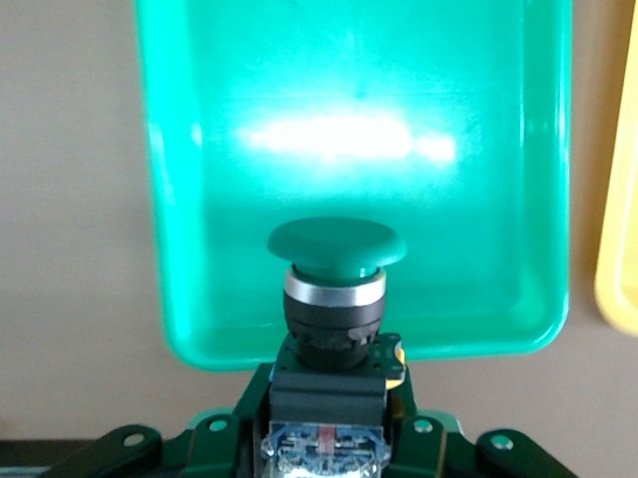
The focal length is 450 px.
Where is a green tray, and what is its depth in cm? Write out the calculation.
Pixel: (381, 84)
Opposite edges: (151, 157), (567, 157)
Apparent size = 567 - 151 = 416 px
Actual size ≈ 25.0 cm
Depth = focal length · actual size / apparent size = 450 · 25.0 / 416 = 27.0 cm
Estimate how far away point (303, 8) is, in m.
0.278
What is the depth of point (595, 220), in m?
0.305
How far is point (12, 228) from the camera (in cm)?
28.5
